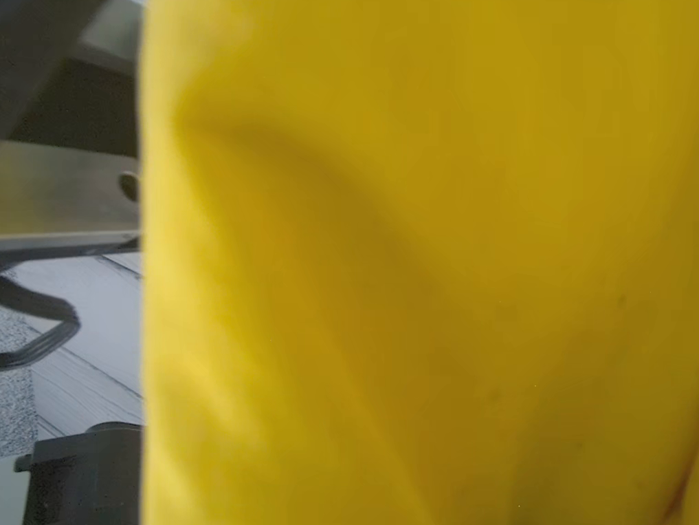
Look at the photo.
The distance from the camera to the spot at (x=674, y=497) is 8.1 centimeters.
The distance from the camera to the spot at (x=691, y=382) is 7.6 centimeters.
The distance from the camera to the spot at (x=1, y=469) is 35.0 centimeters.
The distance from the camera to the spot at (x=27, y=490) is 34.3 centimeters.
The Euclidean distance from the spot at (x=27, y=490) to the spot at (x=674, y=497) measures 38.6 centimeters.
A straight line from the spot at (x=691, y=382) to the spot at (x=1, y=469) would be 40.9 centimeters long.
